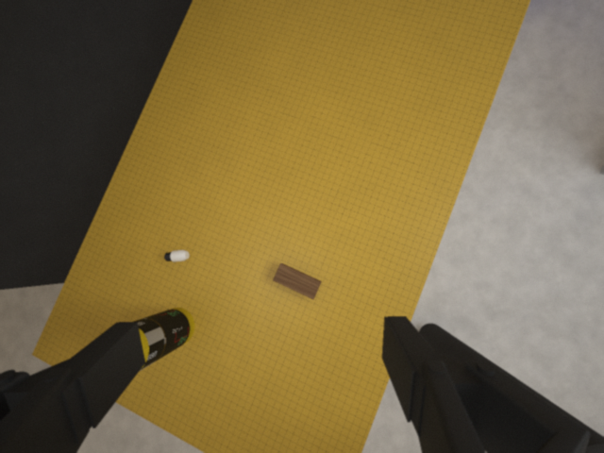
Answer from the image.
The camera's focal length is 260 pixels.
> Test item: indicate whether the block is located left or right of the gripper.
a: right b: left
a
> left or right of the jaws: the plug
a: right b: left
b
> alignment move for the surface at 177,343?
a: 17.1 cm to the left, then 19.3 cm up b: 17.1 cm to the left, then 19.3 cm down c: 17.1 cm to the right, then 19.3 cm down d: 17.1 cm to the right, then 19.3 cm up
b
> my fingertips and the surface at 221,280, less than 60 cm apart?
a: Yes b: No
a
